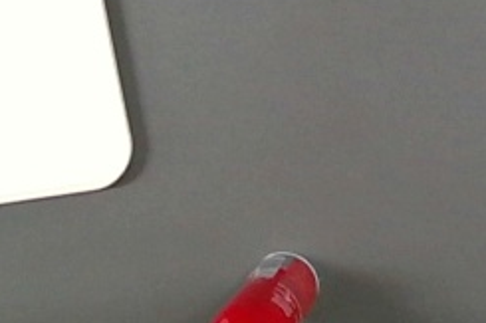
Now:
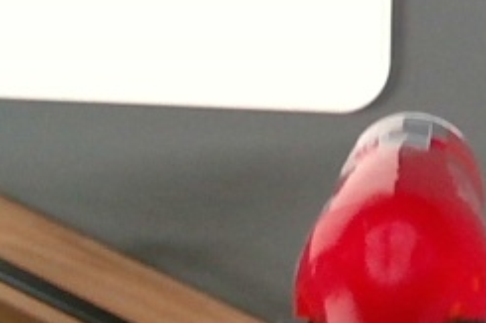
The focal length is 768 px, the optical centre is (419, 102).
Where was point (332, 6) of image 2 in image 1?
[73, 99]
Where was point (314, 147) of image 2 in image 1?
[85, 226]
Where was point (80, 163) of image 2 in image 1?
out of view
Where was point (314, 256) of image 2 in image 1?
moved
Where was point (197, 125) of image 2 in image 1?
out of view
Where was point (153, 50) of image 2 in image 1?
out of view
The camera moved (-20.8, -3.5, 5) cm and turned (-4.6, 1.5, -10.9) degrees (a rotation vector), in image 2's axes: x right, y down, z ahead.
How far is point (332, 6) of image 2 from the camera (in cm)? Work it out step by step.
In image 1: (73, 99)
Lens distortion: small
With the camera's turn undone = (73, 99) rotated by (4.6, -1.5, 10.9) degrees = (59, -32)
Disparity in x = 59 - 332 = -273 px
Pixels from centre = 59 - 419 = -360 px
Depth = (focal length * move right - pixels from centre * move ahead) / disparity = (768 * (-20.8) - (-360) * 5) / (-273) = (-15974.4 - (-1800)) / (-273) = -14174.4 / (-273) = 51.9 cm
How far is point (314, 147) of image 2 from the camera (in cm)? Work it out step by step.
In image 1: (85, 226)
Lens distortion: small
With the camera's turn undone = (85, 226) rotated by (4.6, -1.5, 10.9) degrees = (51, 97)
Disparity in x = 51 - 314 = -263 px
Pixels from centre = 51 - 419 = -368 px
Depth = (focal length * move right - pixels from centre * move ahead) / disparity = (768 * (-20.8) - (-368) * 5) / (-263) = (-15974.4 - (-1840)) / (-263) = -14134.4 / (-263) = 53.7 cm
